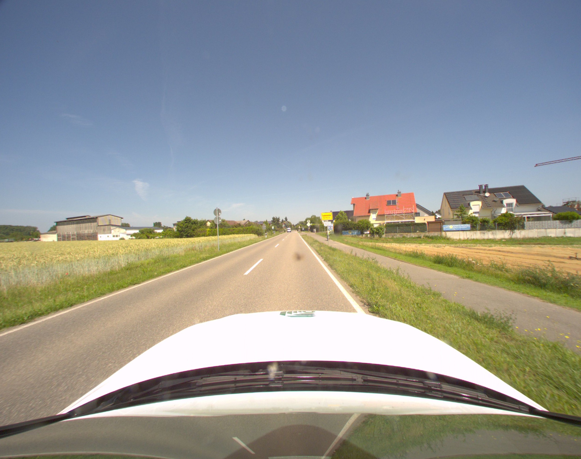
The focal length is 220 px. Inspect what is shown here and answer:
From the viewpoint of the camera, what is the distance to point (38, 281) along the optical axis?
7025 mm

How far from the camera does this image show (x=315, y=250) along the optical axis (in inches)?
609

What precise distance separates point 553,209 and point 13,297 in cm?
6673

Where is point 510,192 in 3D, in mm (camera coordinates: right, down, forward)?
(46877, -7714, 47076)

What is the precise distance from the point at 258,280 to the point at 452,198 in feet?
194

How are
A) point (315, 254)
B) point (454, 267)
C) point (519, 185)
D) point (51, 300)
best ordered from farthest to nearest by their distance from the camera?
point (519, 185), point (315, 254), point (454, 267), point (51, 300)

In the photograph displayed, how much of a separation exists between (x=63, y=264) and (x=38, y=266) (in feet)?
3.96

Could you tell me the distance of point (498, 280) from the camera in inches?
289

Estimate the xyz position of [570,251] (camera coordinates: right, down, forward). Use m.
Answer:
(24.11, 1.97, 19.01)

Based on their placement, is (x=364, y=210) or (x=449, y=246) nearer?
(x=449, y=246)

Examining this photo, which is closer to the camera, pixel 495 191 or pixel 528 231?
pixel 528 231

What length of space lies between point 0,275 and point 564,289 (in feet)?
51.9

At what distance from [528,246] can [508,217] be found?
18.4 m

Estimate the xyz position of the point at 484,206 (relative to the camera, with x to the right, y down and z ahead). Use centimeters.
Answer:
(4002, -456, 4585)

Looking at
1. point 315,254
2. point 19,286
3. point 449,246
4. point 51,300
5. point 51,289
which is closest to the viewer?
point 51,300

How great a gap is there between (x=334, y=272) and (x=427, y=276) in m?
3.76

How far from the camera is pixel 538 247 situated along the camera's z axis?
22.7 metres

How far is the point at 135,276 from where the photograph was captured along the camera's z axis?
821 centimetres

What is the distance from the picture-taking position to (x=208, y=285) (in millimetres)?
6305

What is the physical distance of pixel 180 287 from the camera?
6.21 meters

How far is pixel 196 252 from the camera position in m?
16.1

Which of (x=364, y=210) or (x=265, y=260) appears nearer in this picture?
(x=265, y=260)

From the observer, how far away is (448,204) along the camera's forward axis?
2061 inches
